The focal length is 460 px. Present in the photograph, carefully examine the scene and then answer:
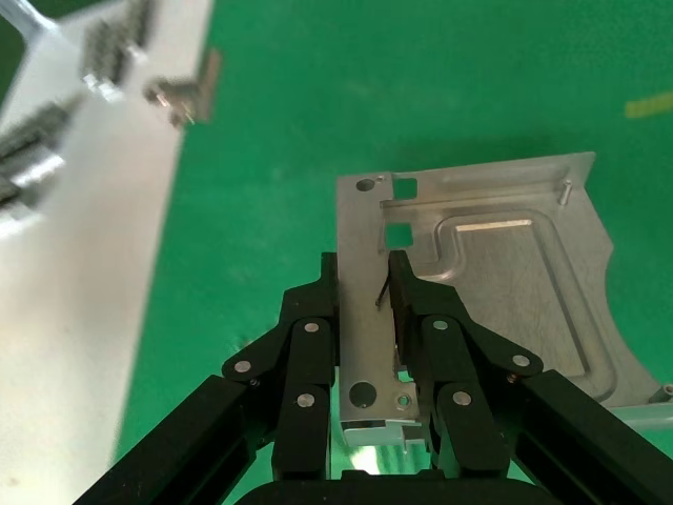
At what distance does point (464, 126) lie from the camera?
0.266m

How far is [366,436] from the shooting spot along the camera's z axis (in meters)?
0.135

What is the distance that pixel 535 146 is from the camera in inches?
9.63

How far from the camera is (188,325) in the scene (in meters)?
0.271

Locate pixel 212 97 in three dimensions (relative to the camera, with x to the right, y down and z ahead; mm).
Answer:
(-95, -120, 353)

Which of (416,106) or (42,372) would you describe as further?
(42,372)

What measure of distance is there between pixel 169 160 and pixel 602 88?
40.7cm

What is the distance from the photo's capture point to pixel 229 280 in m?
0.274

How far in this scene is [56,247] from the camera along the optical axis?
494 millimetres

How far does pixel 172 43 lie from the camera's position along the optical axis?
58.6 cm

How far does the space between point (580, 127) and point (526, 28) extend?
83mm

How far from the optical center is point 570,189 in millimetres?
207

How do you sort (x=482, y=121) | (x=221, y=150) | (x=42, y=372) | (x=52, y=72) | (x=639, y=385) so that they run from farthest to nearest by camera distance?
(x=52, y=72) → (x=42, y=372) → (x=221, y=150) → (x=482, y=121) → (x=639, y=385)

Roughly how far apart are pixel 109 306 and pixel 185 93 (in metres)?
0.212

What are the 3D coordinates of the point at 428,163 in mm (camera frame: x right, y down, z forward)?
(52, -51, 262)

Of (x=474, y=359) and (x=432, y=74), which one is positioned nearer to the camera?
(x=474, y=359)

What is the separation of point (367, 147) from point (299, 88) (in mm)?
81
